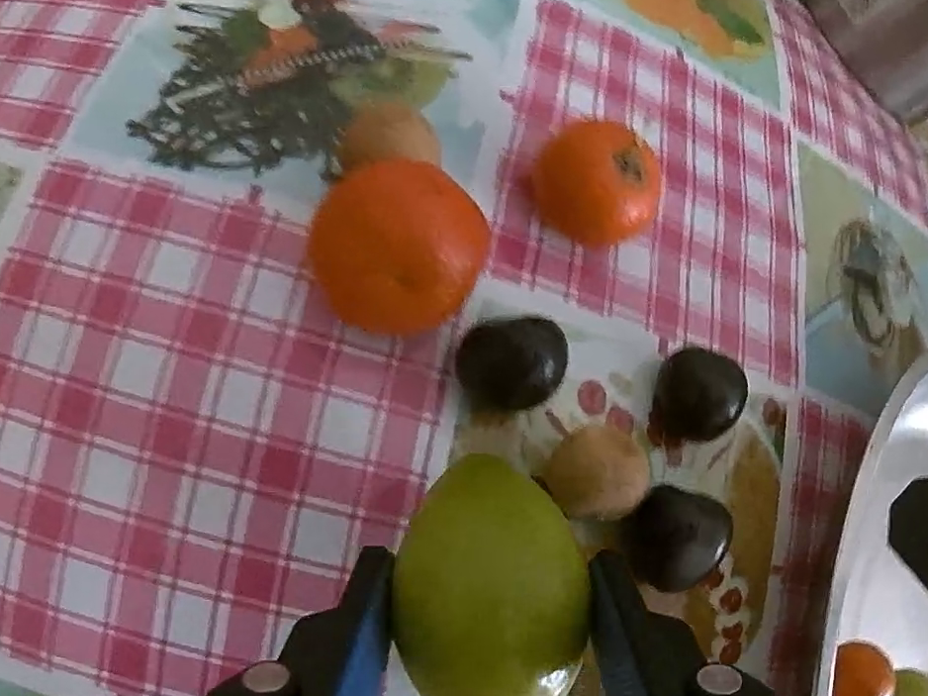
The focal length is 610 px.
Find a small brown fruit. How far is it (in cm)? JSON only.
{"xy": [596, 474], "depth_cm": 14.0}
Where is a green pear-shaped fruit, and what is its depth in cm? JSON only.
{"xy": [485, 618], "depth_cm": 9.4}
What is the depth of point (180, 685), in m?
0.12
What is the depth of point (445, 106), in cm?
16.5
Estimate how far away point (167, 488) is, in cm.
12.3
